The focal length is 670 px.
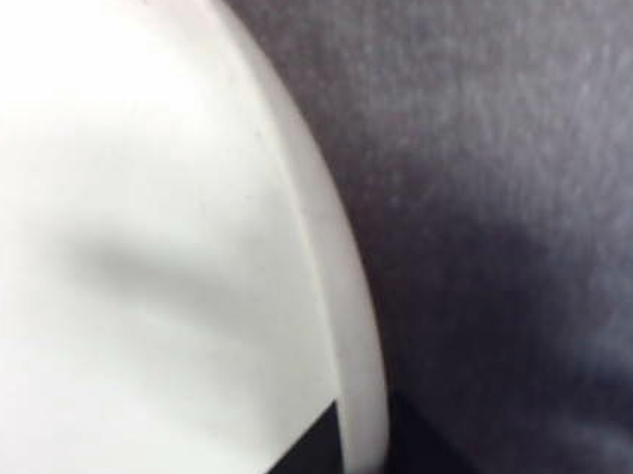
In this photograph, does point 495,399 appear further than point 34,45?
No

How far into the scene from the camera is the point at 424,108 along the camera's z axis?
0.396ft

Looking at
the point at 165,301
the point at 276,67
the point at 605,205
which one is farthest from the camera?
the point at 165,301

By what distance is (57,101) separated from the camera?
16.6cm

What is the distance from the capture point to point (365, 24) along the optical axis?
123 mm

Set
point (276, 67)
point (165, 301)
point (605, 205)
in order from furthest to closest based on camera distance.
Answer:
point (165, 301) > point (276, 67) > point (605, 205)

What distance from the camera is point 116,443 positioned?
17.5cm

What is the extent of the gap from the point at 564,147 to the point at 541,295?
0.086ft

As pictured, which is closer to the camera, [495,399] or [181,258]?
[495,399]

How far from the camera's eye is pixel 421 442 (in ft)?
0.341

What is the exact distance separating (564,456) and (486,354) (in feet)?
0.078

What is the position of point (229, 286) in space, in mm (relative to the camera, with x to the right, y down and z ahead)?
(-19, 11, 151)

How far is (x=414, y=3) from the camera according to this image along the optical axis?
118 millimetres

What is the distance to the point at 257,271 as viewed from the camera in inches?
5.72

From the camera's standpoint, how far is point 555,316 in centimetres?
11.6

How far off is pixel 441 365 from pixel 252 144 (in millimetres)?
58

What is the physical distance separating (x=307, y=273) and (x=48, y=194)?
0.077m

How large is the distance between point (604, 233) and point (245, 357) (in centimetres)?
8.2

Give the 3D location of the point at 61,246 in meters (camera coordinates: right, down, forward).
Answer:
(-0.064, 0.003, 0.177)

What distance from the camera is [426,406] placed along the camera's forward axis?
13.4cm

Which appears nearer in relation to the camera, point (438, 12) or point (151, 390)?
point (438, 12)

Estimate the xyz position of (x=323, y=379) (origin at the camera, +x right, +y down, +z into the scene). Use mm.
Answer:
(2, 30, 141)

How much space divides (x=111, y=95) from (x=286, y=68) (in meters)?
0.045
